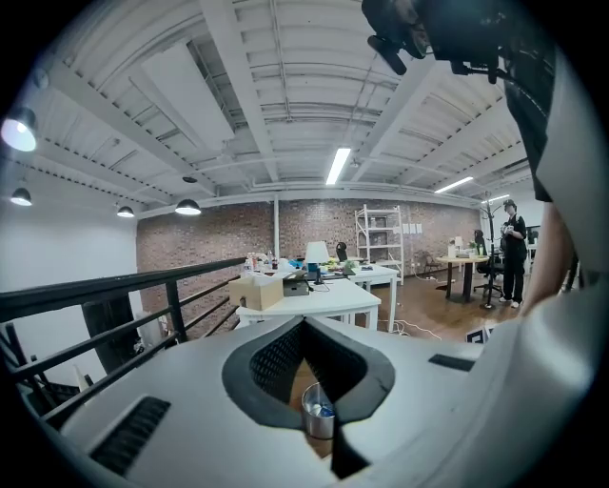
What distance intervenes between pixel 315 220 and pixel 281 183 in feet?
4.22

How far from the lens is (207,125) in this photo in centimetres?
129.2

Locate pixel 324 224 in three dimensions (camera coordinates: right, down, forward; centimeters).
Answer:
(55.2, -49.1, 376.3)

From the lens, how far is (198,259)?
11.517 feet

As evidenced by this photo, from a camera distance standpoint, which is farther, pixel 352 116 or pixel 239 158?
pixel 239 158

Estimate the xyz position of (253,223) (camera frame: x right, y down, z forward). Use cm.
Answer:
(-133.0, -51.2, 364.9)

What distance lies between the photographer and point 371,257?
371.9 centimetres

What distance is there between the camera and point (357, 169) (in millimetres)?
2862

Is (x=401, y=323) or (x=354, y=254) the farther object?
(x=354, y=254)

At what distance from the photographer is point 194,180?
221.7cm

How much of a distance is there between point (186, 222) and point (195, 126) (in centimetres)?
326.4

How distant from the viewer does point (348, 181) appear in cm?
330.6

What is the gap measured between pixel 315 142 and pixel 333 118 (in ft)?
2.08

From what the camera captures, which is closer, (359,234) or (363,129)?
(363,129)

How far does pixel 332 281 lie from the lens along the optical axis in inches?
48.53

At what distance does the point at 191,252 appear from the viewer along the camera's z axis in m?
3.51

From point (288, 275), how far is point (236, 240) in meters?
3.19
